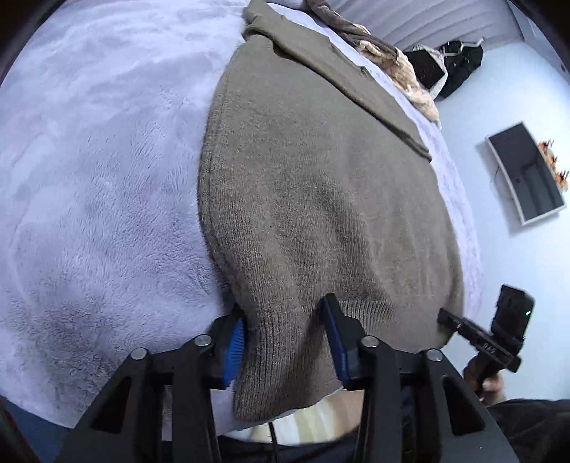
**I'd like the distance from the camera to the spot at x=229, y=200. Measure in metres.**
0.108

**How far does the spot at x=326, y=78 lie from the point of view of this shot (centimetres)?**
24.2

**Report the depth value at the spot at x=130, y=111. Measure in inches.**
3.2

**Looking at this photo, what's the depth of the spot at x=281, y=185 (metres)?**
0.135

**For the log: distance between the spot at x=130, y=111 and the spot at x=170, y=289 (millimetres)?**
101

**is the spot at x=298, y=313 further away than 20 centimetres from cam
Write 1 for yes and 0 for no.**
0

